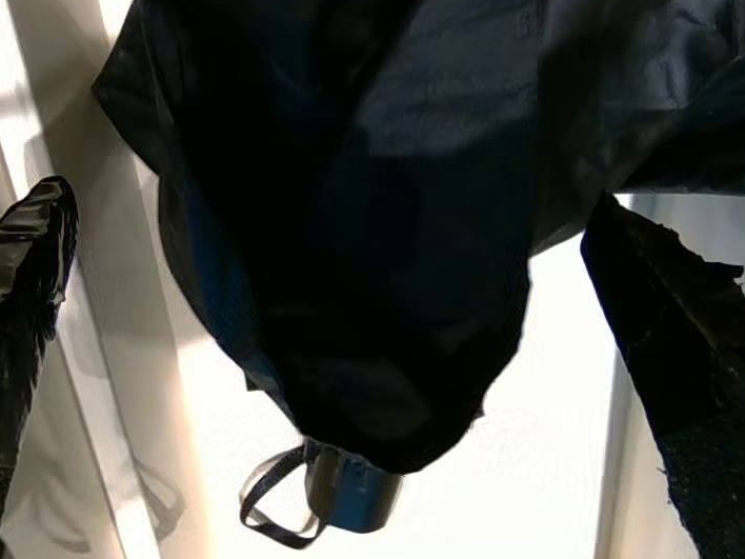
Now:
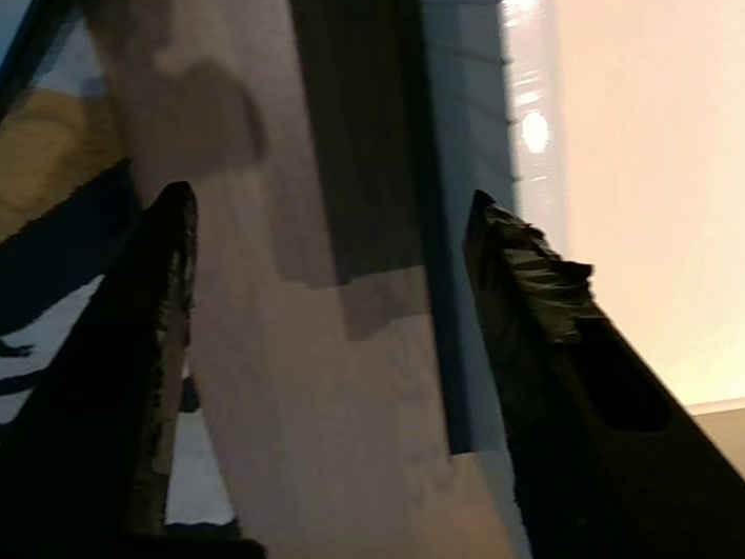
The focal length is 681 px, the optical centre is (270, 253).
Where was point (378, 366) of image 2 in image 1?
hidden
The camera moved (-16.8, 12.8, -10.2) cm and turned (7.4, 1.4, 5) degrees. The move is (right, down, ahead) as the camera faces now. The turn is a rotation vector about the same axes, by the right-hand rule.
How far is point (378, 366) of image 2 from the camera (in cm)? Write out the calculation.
Match in image 1: hidden, so can't triangulate
Depth: about 75.8 cm
